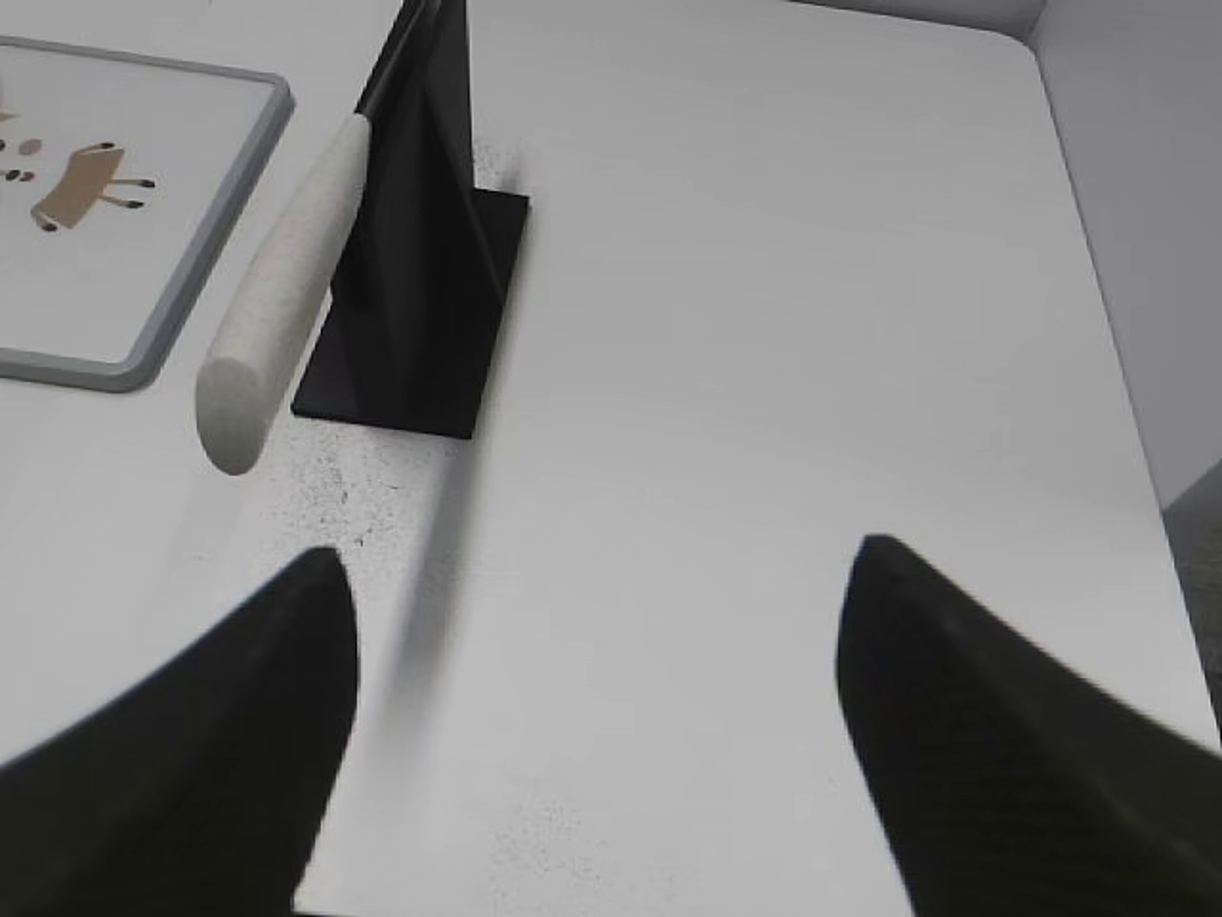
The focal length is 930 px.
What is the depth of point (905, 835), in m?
0.103
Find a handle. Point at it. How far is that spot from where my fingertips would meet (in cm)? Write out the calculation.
Where the fingertips would meet: at (605, 619), depth ≈ 12.1 cm
Handle: at (285, 287), depth ≈ 25.6 cm
Ahead = object depth - fingertip depth = 25.6 - 12.1 = 13.5 cm
Right of the fingertips ≈ -8.8 cm
Down from the fingertips ≈ -6.2 cm
Total distance = √(ahead² + right² + down²) = √(13.5² + (-8.8)² + (-6.2)²) = 17.3 cm
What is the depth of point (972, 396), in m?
0.447
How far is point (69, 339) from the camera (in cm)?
41.1
